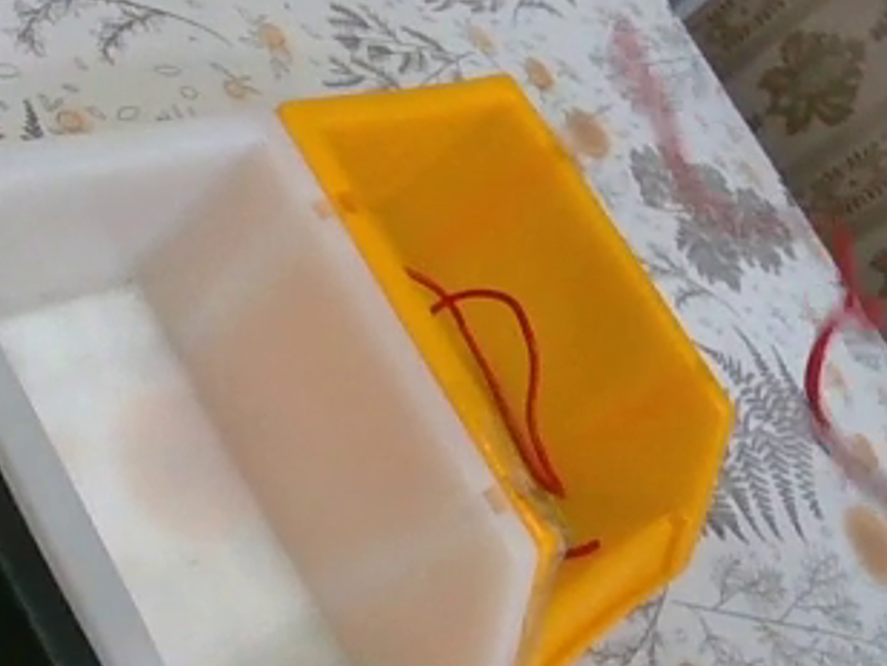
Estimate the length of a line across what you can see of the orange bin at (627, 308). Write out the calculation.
Actual span: about 17.8 cm
Edges: (440, 88), (635, 606)
Span in pixels = sqrt((635 - 440)^2 + (606 - 88)^2) = 553 px
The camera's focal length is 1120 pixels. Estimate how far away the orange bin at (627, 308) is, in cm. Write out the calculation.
Distance from the camera = focal length * actual span / span in pixels = 1120 * 17.8 / 553 = 36.1 cm
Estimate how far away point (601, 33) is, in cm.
62.9
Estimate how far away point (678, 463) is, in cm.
36.9
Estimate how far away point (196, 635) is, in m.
0.304
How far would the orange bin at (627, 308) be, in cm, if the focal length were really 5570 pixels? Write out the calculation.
Distance from the camera = focal length * actual span / span in pixels = 5570 * 17.8 / 553 = 179.3 cm
